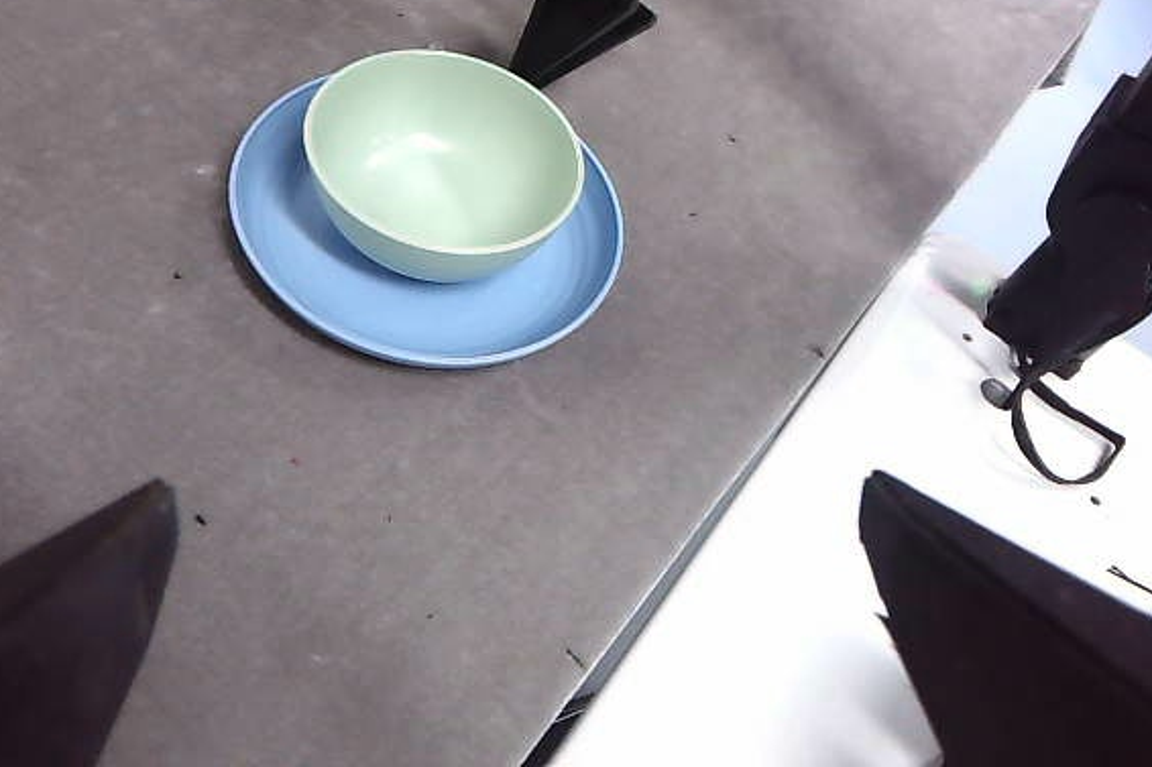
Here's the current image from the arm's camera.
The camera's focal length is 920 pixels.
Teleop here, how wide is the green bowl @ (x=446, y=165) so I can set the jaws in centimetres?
About 13.1 cm across.
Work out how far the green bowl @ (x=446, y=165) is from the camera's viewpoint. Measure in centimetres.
It's 50.3 cm away.
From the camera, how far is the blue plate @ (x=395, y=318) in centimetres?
The camera is 43.8 cm from the blue plate @ (x=395, y=318).
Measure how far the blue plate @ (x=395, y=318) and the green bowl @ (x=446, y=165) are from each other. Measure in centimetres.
Somewhere around 10.5 cm.
